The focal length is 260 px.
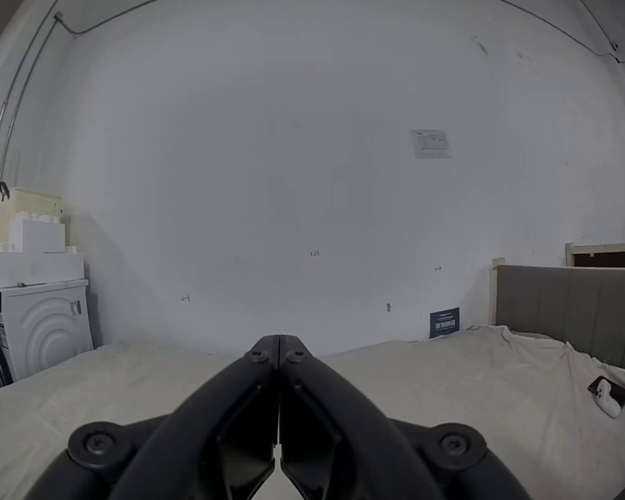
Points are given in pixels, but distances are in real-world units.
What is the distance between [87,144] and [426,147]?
2.08 metres

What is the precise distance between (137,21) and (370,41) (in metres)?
1.86

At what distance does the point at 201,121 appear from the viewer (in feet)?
3.82

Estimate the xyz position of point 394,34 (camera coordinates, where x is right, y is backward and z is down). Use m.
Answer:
(0.576, -1.193, -1.329)

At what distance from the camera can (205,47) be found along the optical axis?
116.6cm

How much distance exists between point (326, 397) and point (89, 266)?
66.81 inches

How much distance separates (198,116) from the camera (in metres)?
1.16

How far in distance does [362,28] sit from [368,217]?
1220 mm

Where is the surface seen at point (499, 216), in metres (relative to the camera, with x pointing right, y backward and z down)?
(1.058, -1.203, -0.157)

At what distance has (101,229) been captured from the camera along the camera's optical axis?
1.14 meters

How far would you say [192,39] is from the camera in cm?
116.4

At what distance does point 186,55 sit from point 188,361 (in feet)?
5.77

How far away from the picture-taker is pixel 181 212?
45.62 inches

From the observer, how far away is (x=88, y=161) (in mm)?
1136

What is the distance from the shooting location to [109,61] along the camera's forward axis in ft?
3.73

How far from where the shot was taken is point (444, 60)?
1196mm

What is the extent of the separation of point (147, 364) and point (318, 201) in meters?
1.06

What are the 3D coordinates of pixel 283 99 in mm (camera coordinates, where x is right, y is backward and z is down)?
(-136, -1180, -786)
